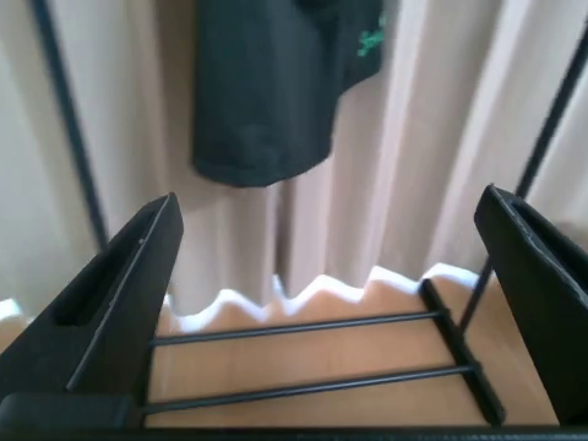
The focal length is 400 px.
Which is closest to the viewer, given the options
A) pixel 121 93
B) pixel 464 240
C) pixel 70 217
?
pixel 121 93

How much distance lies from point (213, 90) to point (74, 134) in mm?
322

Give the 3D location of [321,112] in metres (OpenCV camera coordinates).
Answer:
(0.035, -0.138, 0.509)

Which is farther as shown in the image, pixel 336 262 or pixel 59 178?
pixel 336 262

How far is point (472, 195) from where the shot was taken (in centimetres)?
107.7

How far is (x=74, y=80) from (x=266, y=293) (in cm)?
65.2

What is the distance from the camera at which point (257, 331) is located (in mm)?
1030

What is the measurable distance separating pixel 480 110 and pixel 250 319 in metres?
0.76

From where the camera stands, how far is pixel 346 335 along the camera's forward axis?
1.04 metres

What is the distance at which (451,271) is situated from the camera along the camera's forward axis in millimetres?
1234

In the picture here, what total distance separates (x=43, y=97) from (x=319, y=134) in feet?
1.84

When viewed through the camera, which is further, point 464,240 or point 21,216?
point 464,240

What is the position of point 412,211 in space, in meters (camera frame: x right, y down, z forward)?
(0.314, -0.025, 1.062)

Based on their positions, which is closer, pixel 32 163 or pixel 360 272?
pixel 32 163

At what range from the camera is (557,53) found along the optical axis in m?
0.83

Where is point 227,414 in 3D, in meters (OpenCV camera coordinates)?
(-0.143, 0.417, 0.859)

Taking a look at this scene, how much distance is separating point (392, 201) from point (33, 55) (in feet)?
2.76

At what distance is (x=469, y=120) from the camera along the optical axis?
867 mm

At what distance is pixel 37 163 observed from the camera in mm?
836

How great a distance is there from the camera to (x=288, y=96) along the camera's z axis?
38.6 cm

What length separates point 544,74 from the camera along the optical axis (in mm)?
860

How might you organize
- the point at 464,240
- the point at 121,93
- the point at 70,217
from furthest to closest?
the point at 464,240
the point at 70,217
the point at 121,93

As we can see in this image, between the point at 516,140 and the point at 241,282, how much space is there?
0.78 m
